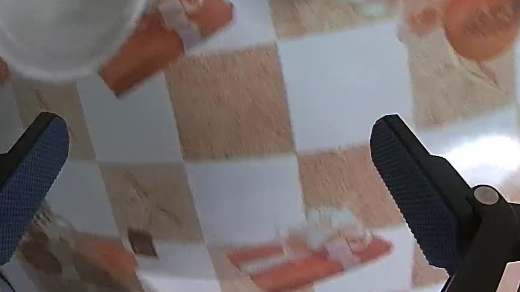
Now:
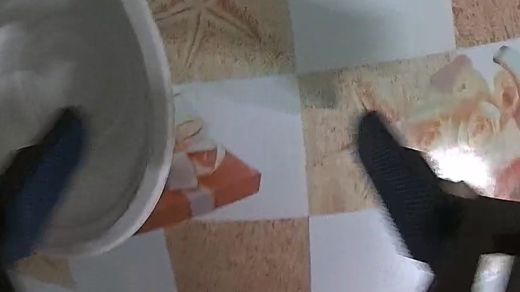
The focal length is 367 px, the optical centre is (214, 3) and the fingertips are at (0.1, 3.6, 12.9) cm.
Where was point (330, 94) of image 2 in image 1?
out of view
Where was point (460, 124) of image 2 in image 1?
out of view
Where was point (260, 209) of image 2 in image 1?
[236, 38]
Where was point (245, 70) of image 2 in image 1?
out of view
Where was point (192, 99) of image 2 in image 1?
out of view
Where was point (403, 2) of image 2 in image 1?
out of view
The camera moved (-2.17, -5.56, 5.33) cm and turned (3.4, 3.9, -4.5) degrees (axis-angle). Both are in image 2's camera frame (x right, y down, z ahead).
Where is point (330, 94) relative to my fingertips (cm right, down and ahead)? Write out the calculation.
Same point in image 1: out of view, so can't triangulate
Depth by eye ≈ 12.9 cm
Right of the camera ≈ 4.3 cm
Down from the camera ≈ 3.4 cm
From the fingertips = (right, down, depth) − fingertips = (4.3, 3.4, 12.9) − (0.1, 3.6, 12.9) = (4.2, -0.2, 0.0) cm
Would the fingertips close on that exact spot? maybe
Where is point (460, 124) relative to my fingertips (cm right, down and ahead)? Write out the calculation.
Same point in image 1: out of view, so can't triangulate
Depth by eye ≈ 11.6 cm
Right of the camera ≈ 9.8 cm
Down from the camera ≈ 4.9 cm
From the fingertips = (right, down, depth) − fingertips = (9.8, 4.9, 11.6) − (0.1, 3.6, 12.9) = (9.7, 1.3, -1.3) cm
Would the fingertips close on that exact spot? no
